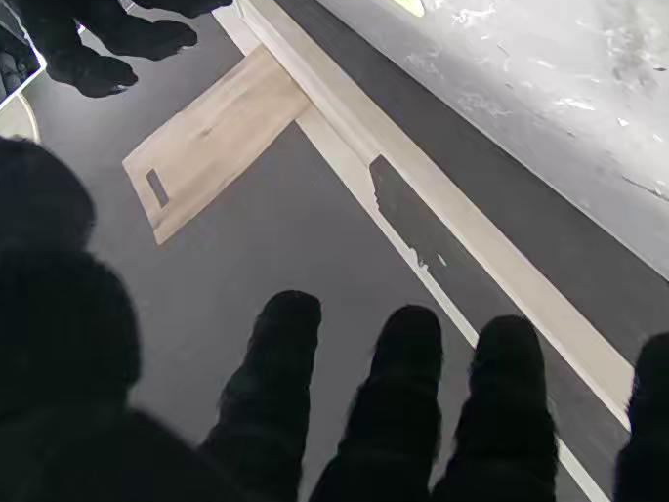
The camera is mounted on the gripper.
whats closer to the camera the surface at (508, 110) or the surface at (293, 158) surface at (508, 110)
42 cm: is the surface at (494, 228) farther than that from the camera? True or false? True.
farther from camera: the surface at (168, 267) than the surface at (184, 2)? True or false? True.
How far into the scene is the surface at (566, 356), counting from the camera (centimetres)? 50.3
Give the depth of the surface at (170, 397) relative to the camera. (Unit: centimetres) 67.1
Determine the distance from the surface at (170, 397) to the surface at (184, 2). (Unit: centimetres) 50.9
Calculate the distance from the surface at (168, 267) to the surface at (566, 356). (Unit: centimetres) 51.8
